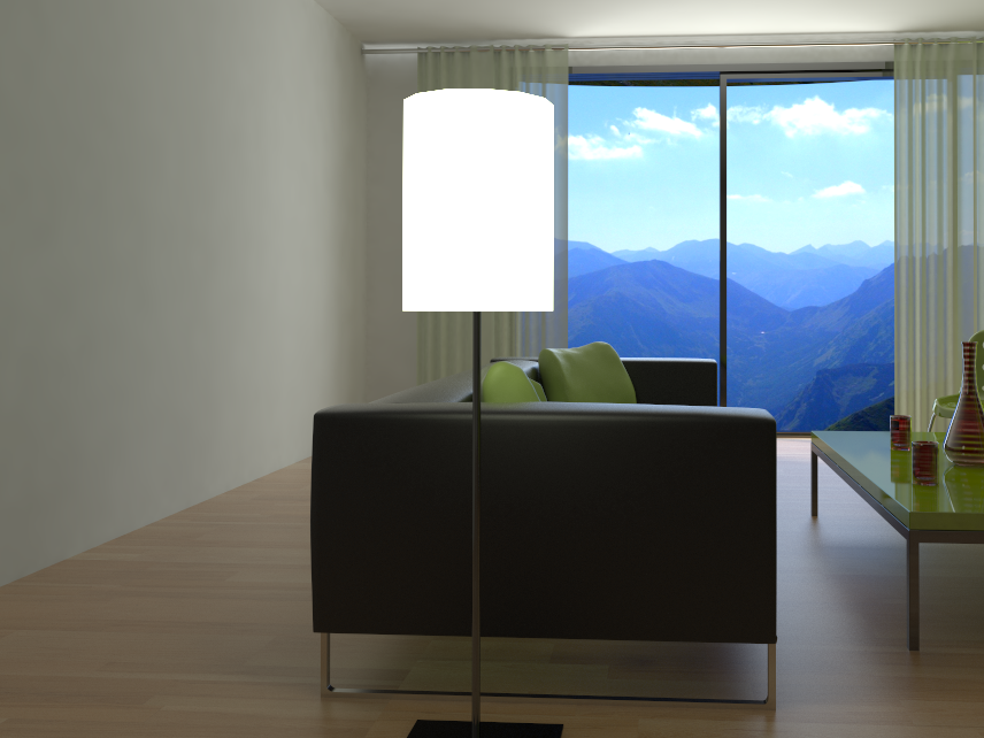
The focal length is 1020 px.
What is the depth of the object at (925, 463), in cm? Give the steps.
Endpoints: (925, 440), (925, 486)
Physical span ~ 13.3 cm
Span in the image = 486 - 440 = 46 px
Depth = focal length * physical span / span in the image = 1020 * 13.3 / 46 = 294.9 cm
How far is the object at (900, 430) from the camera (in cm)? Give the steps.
Endpoints: (900, 414), (900, 450)
Physical span ~ 13.0 cm
Span in the image = 450 - 414 = 36 px
Depth = focal length * physical span / span in the image = 1020 * 13.0 / 36 = 368.3 cm
